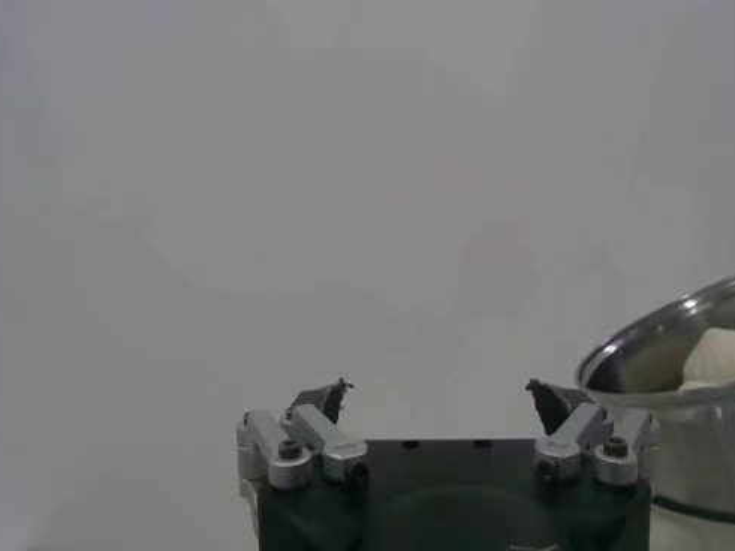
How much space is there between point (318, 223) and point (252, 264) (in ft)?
0.290

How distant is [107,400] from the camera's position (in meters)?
0.586

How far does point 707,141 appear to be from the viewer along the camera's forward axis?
54.5 centimetres

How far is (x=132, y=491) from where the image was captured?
58.7cm

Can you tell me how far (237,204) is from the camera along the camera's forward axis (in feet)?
1.898

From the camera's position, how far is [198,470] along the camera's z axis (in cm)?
58.3

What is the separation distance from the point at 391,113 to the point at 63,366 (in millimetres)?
471

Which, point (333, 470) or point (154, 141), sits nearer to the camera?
point (333, 470)

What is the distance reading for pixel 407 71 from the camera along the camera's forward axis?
1.861 feet

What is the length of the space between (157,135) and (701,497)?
0.598 meters

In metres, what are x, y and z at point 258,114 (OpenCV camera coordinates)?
(-0.122, -0.182, 0.575)

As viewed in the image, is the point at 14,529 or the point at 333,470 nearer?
the point at 333,470

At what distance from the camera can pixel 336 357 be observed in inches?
22.75

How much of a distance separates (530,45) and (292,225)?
0.344 metres

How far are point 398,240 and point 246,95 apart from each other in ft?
0.782

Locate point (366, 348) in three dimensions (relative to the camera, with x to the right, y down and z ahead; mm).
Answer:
(0, 84, 576)

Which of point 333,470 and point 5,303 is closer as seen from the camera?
point 333,470

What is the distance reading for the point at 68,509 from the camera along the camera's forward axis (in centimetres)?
58.7

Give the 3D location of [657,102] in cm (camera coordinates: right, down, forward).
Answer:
(33.9, -20.1, 54.8)

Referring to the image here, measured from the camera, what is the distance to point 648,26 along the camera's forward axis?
54.6cm

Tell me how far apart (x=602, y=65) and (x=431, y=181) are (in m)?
0.240
